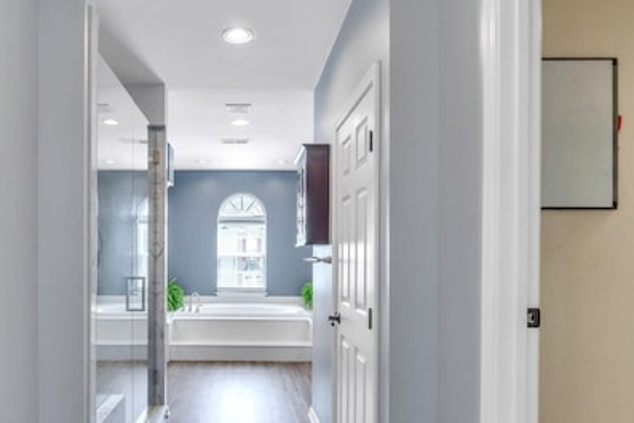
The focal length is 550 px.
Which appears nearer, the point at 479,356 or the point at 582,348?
the point at 479,356

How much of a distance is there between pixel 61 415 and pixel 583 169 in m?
2.14

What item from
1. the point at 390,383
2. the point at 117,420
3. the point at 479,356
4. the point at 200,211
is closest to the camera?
the point at 479,356

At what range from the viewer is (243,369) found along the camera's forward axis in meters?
5.85

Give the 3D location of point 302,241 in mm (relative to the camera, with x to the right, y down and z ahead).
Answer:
(-111, 218, 3901)

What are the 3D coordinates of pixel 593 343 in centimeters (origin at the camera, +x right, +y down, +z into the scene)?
(102, 50, 218)

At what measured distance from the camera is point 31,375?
1828 millimetres

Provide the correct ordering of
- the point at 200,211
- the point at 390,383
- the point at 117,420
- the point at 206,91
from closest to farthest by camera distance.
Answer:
1. the point at 390,383
2. the point at 117,420
3. the point at 206,91
4. the point at 200,211

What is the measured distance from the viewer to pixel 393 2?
218cm

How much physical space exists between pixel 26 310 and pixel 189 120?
13.0 feet

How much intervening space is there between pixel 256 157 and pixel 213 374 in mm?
3110

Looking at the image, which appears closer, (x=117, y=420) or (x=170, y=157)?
(x=117, y=420)

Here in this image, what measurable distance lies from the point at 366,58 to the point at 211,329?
14.7ft

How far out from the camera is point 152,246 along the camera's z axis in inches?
173

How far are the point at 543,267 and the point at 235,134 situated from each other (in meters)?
4.52

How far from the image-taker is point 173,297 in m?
6.70

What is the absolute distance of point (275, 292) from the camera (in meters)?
8.50

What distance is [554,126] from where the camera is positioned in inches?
86.7

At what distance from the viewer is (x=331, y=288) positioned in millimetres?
3421

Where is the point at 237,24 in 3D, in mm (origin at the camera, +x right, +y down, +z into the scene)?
(-465, -1059, 3189)

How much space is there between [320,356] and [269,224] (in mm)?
4778

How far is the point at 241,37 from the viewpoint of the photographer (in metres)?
3.35

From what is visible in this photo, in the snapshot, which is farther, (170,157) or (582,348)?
(170,157)
